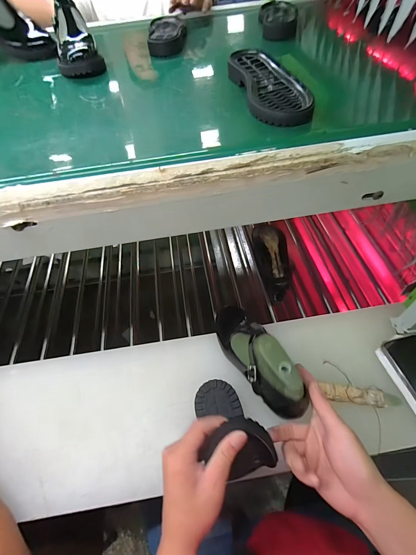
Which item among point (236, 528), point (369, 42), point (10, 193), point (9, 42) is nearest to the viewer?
point (10, 193)

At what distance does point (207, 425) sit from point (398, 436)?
0.338 metres

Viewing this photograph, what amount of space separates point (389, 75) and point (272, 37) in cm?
25.8

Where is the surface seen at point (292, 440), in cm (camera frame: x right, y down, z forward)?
(11.6, 22.4, 38.4)

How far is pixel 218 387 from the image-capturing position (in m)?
0.466

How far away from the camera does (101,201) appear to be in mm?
322

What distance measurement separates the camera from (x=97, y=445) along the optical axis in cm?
44.7

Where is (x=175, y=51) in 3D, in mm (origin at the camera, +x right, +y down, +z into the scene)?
(-70, -491, 616)

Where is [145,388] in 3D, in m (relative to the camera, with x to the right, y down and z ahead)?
(-0.113, 0.200, 0.505)

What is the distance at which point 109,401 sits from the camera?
0.490 meters

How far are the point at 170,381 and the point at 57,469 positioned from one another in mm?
207

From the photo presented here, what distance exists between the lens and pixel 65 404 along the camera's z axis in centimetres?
48.4

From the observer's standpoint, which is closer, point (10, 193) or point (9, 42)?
point (10, 193)

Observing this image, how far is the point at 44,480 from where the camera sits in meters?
0.417

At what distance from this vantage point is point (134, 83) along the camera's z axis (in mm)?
1254

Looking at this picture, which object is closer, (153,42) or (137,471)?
(137,471)

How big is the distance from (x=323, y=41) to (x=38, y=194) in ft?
2.745

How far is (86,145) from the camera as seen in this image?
397 millimetres

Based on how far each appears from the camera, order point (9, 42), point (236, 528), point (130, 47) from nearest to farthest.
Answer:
point (236, 528)
point (9, 42)
point (130, 47)

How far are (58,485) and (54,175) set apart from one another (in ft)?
1.442

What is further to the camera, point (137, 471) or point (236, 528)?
point (236, 528)

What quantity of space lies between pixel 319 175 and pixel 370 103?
1.405 ft

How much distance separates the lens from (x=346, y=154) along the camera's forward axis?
1.072 feet
